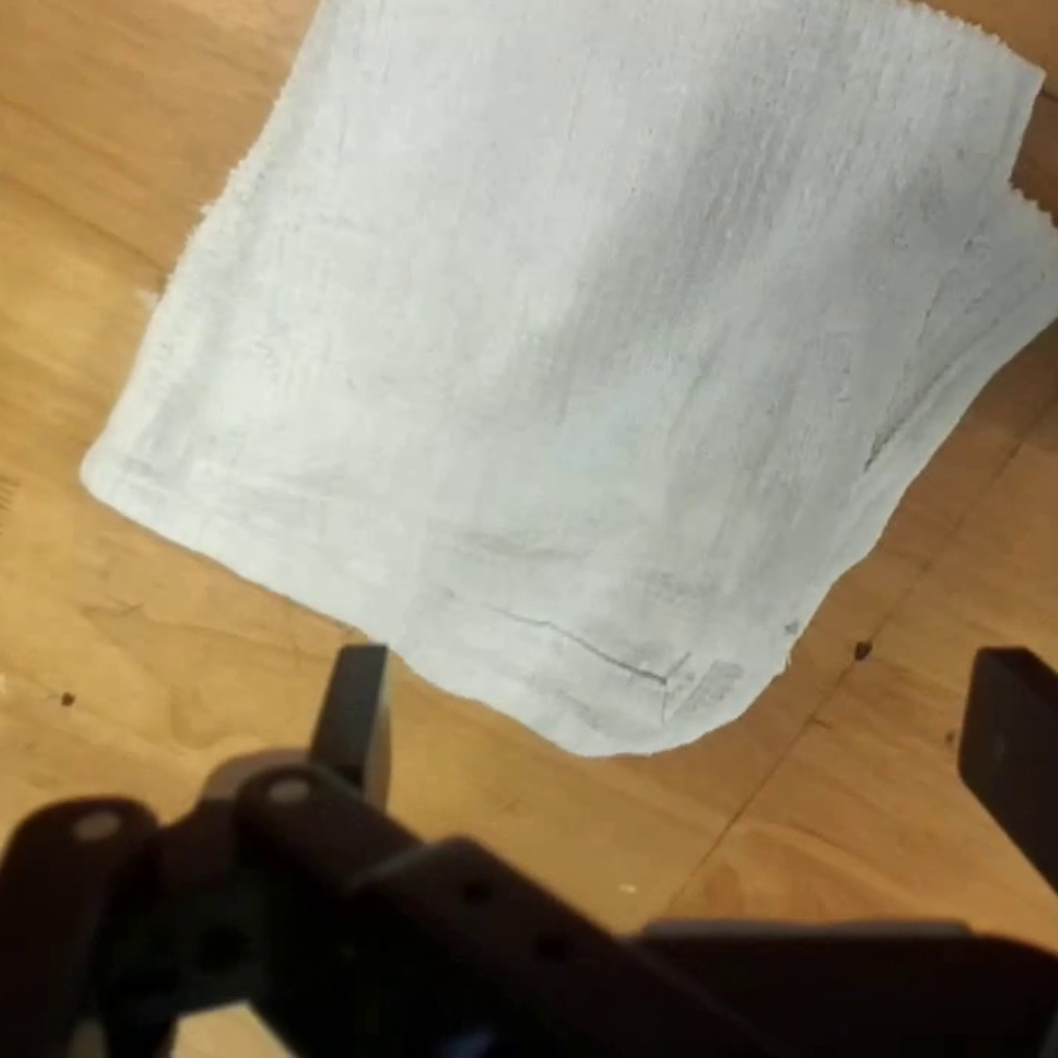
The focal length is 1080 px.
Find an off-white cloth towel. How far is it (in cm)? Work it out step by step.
Location: (620, 274)
Edges: (268, 119), (916, 471)
Apparent size = √((916 - 268)² + (471 - 119)²) = 737 px
Physical size ≈ 20.5 cm
Depth = focal length · physical size / apparent size = 1080 · 20.5 / 737 = 30.0 cm
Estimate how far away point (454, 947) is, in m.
0.084
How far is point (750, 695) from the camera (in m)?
0.346
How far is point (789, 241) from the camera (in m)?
0.289
